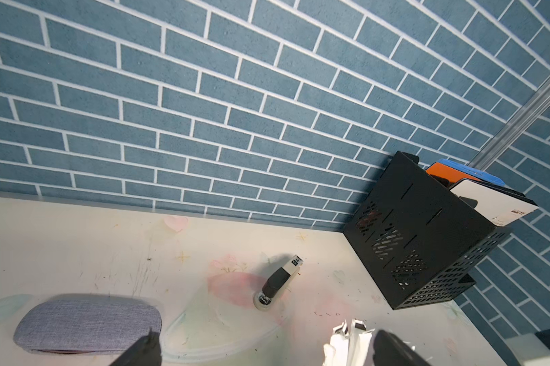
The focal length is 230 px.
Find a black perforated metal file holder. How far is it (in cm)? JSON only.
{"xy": [419, 237], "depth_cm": 49.8}
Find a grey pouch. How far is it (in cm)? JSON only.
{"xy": [73, 324], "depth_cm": 29.7}
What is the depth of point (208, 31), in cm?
36.2
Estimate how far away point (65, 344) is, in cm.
28.3
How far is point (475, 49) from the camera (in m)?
0.468
